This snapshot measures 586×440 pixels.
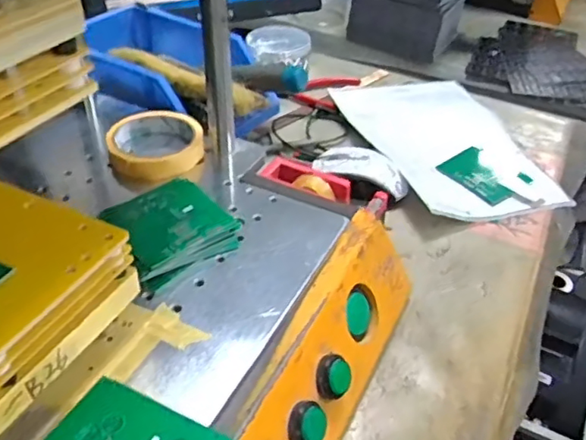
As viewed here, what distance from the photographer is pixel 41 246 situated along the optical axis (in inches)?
14.05

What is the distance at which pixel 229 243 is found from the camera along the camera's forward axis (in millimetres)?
491

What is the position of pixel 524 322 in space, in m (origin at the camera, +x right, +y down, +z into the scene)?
(0.219, 0.097, 0.540)

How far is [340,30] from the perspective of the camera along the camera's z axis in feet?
3.455

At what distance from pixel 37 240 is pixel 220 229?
157 millimetres

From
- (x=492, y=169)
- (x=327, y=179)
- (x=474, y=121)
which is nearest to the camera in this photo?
(x=327, y=179)

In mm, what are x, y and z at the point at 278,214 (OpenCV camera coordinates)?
(-12, -5, 523)

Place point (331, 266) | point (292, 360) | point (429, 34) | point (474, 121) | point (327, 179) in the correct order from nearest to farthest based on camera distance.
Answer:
1. point (292, 360)
2. point (331, 266)
3. point (327, 179)
4. point (474, 121)
5. point (429, 34)

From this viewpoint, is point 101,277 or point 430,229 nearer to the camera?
point 101,277

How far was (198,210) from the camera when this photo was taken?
0.499 m

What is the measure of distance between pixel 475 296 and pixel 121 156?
363mm

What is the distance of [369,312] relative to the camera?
0.494m

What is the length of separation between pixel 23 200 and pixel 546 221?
53.8 cm

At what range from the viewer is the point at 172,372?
399mm

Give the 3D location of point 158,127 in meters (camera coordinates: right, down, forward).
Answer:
(-0.140, -0.097, 0.618)

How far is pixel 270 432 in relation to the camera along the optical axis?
385 mm

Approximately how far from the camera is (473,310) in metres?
0.548

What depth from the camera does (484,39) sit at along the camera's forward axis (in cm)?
103.3

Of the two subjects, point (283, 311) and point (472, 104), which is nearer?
point (283, 311)

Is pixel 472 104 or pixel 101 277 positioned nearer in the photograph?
pixel 101 277

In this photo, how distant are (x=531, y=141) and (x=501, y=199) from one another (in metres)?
0.141

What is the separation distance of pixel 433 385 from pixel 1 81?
1.271 feet

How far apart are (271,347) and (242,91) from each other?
0.338 m
